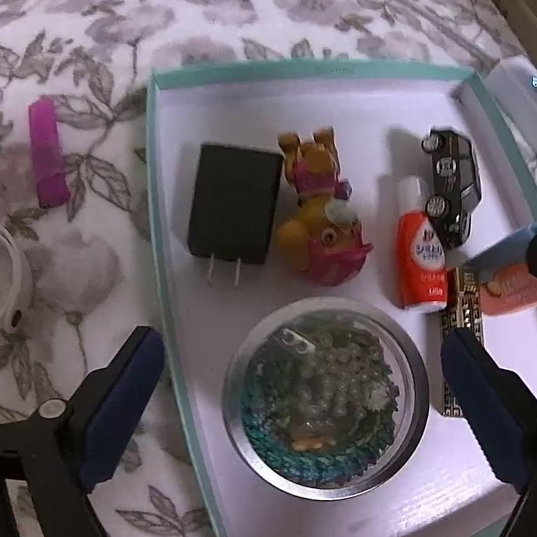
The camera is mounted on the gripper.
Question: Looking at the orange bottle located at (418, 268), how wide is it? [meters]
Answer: 0.025m.

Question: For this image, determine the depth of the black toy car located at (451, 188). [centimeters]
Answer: 19.4cm.

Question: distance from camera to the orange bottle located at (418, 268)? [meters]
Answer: 0.185m.

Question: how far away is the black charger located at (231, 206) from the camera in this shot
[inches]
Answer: 6.7in.

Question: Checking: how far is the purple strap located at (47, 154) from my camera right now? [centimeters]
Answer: 18.4cm.

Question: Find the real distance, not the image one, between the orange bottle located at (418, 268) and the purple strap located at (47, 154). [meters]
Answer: 0.218m.

